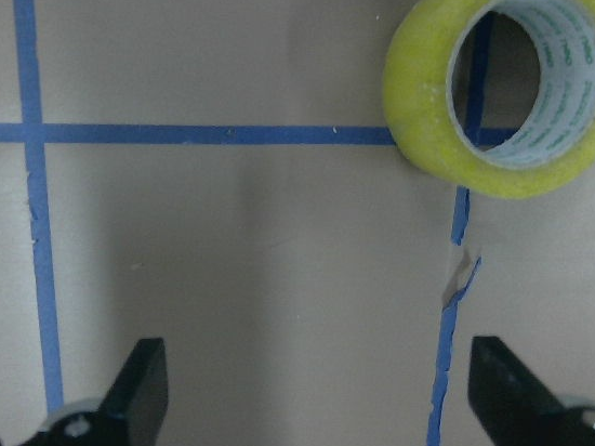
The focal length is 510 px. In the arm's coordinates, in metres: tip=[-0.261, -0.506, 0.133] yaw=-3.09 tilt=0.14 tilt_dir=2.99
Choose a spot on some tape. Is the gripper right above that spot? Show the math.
Tape: pixel (566, 7)
Going straight down, the gripper lands at: (272, 240)
Offset right in the picture ~ 0.135 m
Offset up in the picture ~ 0.117 m
Picture right, in the arm's axes = (cos(yaw), sin(yaw)) = (cos(-3.09), sin(-3.09)) = (-0.999, -0.052)
Picture up, in the arm's axes = (-sin(yaw), cos(yaw)) = (0.052, -0.999)
Move = offset right * picture right + offset up * picture up = 0.135 * (-0.999, -0.052) + 0.117 * (0.052, -0.999) = (-0.129, -0.124) m
Goal = tip + move = (-0.261, -0.506) + (-0.129, -0.124) = (-0.390, -0.630) m
Length of the move = sqrt((-0.129)**2 + (-0.124)**2) = 0.179 m
Lined up (within 0.02 m)? 0.179 >= 0.02, so no
